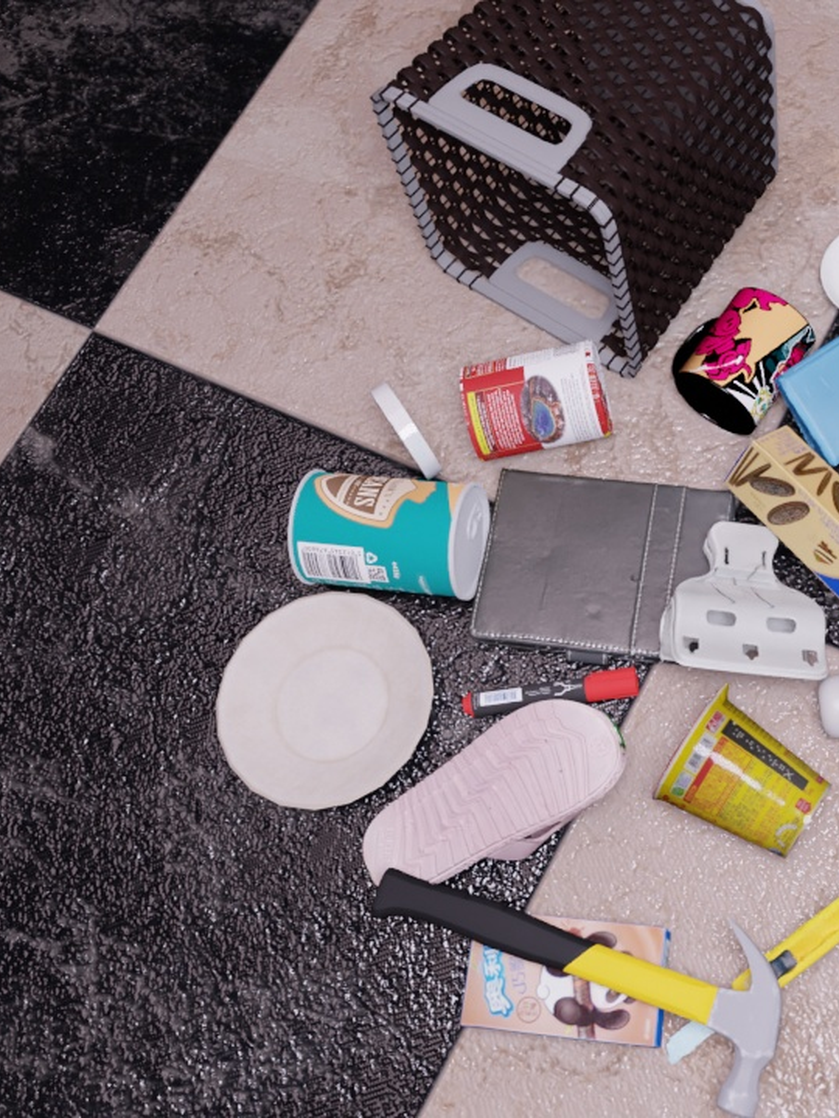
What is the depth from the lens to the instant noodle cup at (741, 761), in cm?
109.2
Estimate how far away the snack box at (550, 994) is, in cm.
108.4
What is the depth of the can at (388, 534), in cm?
121.3
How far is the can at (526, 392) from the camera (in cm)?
124.5
